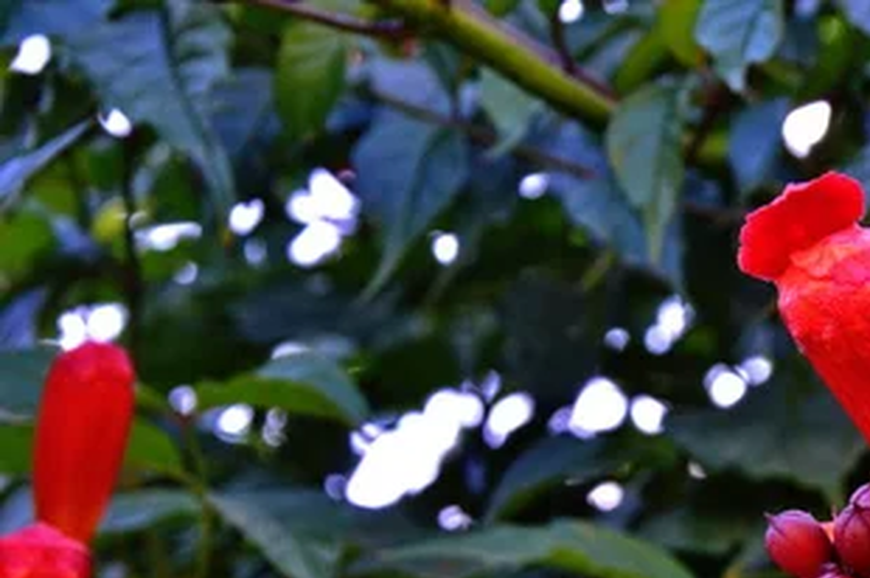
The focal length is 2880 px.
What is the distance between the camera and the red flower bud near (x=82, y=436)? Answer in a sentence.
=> Seen from the camera, the red flower bud near (x=82, y=436) lies at a depth of 53.7 centimetres.
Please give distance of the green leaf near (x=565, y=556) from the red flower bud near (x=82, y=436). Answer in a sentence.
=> The green leaf near (x=565, y=556) and the red flower bud near (x=82, y=436) sit about 10.1 centimetres from each other.
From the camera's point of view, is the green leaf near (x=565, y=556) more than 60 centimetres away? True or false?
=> False
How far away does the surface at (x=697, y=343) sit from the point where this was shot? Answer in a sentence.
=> The camera sees the surface at (x=697, y=343) at a depth of 67.8 centimetres.
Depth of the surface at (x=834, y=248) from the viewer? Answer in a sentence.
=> The range from the camera to the surface at (x=834, y=248) is 38.8 centimetres.
